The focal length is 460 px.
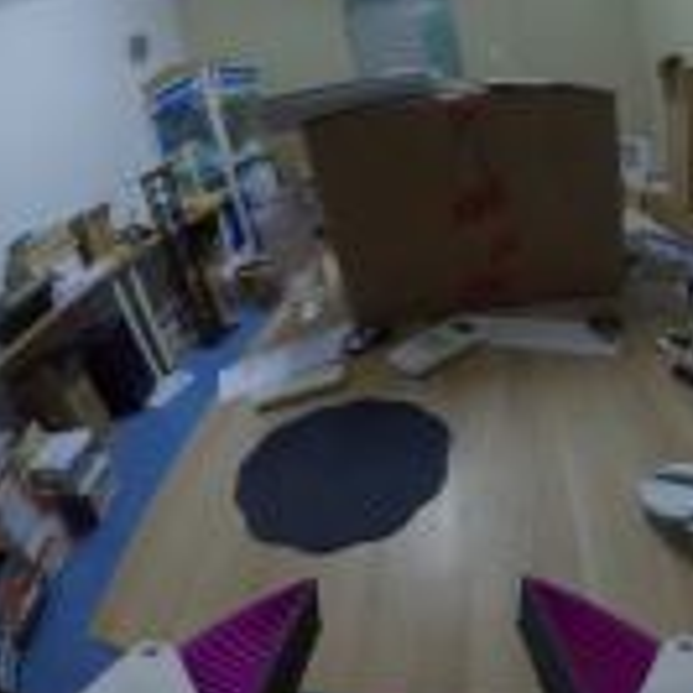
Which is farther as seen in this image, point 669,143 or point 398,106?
point 669,143

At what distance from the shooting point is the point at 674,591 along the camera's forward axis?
216 mm

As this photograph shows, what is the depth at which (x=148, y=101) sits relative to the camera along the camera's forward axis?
3.055 m

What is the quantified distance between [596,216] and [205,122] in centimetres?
331.0

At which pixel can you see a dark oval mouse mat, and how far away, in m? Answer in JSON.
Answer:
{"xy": [341, 476], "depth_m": 0.417}

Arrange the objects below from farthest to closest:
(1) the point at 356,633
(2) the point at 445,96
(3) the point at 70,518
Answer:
1. (3) the point at 70,518
2. (2) the point at 445,96
3. (1) the point at 356,633

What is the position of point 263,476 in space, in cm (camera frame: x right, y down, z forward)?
(-8.7, 12.9, 44.7)

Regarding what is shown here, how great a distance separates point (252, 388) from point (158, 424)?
1.636 metres

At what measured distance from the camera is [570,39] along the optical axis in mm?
2720

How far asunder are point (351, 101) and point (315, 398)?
1.260 ft

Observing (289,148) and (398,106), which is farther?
(289,148)

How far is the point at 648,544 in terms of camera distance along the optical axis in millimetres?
257

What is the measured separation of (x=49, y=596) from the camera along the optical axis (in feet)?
3.981

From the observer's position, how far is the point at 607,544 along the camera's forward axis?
27.1 cm

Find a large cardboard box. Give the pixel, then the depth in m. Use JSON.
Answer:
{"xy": [471, 200], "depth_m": 0.557}

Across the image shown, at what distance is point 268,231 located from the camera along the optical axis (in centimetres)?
72.0

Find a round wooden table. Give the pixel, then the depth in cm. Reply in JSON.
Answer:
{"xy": [502, 481], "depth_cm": 35.8}

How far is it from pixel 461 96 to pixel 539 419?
40.1 cm

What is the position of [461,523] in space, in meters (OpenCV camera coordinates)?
(0.089, 0.139, 0.333)

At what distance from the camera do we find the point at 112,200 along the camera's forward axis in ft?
8.940
